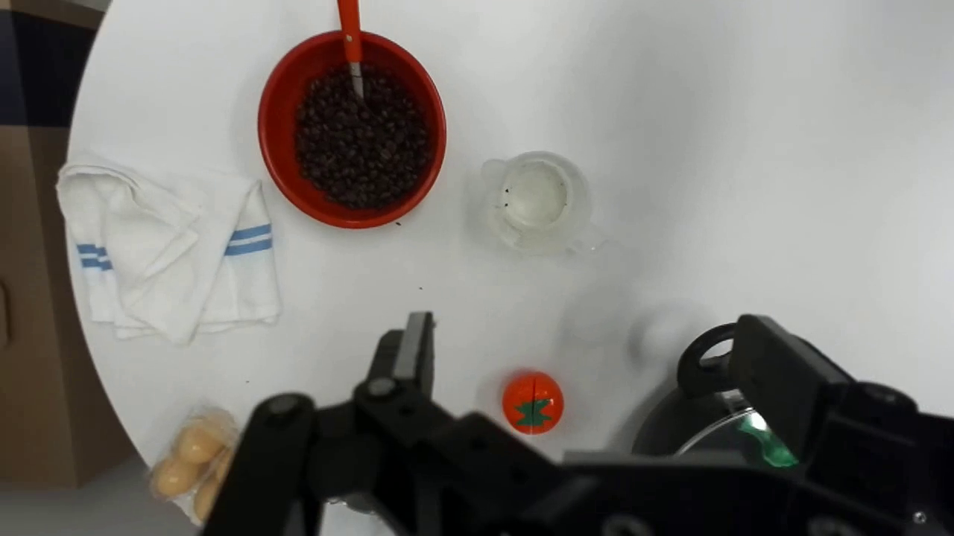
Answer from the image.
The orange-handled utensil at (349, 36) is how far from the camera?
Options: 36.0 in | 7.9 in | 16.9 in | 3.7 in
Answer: 16.9 in
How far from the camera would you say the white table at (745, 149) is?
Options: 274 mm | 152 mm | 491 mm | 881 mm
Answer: 491 mm
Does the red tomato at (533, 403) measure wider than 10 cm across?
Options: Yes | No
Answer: No
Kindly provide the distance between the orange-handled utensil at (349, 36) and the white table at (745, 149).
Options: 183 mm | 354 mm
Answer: 354 mm
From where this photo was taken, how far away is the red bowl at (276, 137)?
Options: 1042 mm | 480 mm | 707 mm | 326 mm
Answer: 480 mm
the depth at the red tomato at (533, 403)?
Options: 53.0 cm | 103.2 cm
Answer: 53.0 cm
